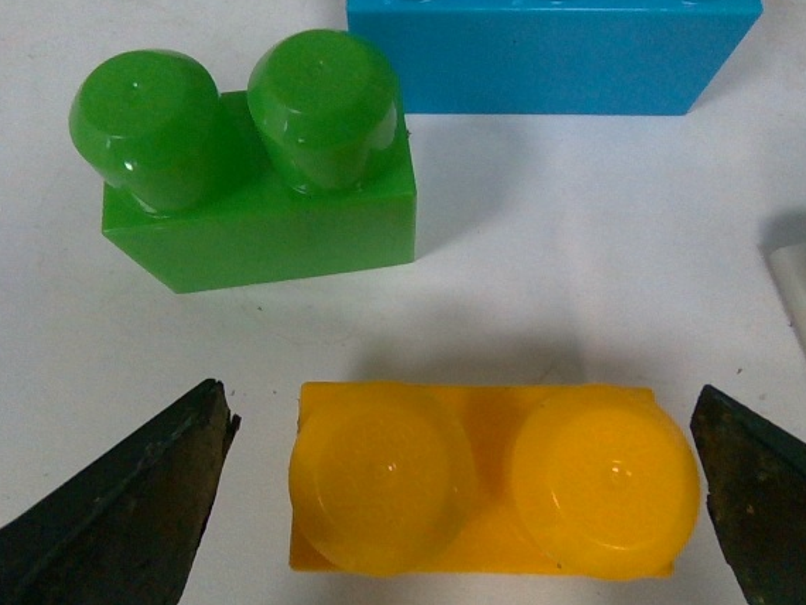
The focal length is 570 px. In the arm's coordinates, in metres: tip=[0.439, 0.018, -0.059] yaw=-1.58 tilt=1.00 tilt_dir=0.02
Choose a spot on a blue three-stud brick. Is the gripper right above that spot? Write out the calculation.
Blue three-stud brick: at (557, 21)
Spot straight below the gripper: (458, 400)
Offset right in the image: about 0.025 m
Offset up in the image: about 0.087 m
Image right, in the arm's axes = (cos(yaw), sin(yaw)) = (cos(-1.58), sin(-1.58)) = (-0.009, -1.000)
Image up, in the arm's axes = (-sin(yaw), cos(yaw)) = (1.000, -0.009)
Move = offset right * image right + offset up * image up = 0.025 * (-0.009, -1.000) + 0.087 * (1.000, -0.009) = (0.087, -0.026) m
New position = tip + move = (0.439, 0.018) + (0.087, -0.026) = (0.526, -0.008) m
Distance to move = sqrt(0.087^2 + (-0.026)^2) = 0.091 m
Lined up (within 0.02 m)? 0.091 >= 0.02, so no
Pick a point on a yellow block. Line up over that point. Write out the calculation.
Yellow block: at (488, 482)
Spot straight below the gripper: (458, 400)
Offset right in the image: about 0.003 m
Offset up in the image: about -0.016 m
Image right, in the arm's axes = (cos(yaw), sin(yaw)) = (cos(-1.58), sin(-1.58)) = (-0.009, -1.000)
Image up, in the arm's axes = (-sin(yaw), cos(yaw)) = (1.000, -0.009)
Move = offset right * image right + offset up * image up = 0.003 * (-0.009, -1.000) + (-0.016) * (1.000, -0.009) = (-0.016, -0.003) m
New position = tip + move = (0.439, 0.018) + (-0.016, -0.003) = (0.423, 0.015) m
Distance to move = sqrt((-0.016)^2 + (-0.003)^2) = 0.016 m
Already lined up (within 0.02 m)? 0.016 < 0.02, so yes
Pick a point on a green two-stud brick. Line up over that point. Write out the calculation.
Green two-stud brick: at (256, 163)
Spot straight below the gripper: (458, 400)
Offset right in the image: about -0.039 m
Offset up in the image: about 0.044 m
Image right, in the arm's axes = (cos(yaw), sin(yaw)) = (cos(-1.58), sin(-1.58)) = (-0.009, -1.000)
Image up, in the arm's axes = (-sin(yaw), cos(yaw)) = (1.000, -0.009)
Move = offset right * image right + offset up * image up = -0.039 * (-0.009, -1.000) + 0.044 * (1.000, -0.009) = (0.044, 0.039) m
New position = tip + move = (0.439, 0.018) + (0.044, 0.039) = (0.483, 0.057) m
Distance to move = sqrt(0.044^2 + 0.039^2) = 0.059 m
Already lined up (within 0.02 m)? 0.059 >= 0.02, so no
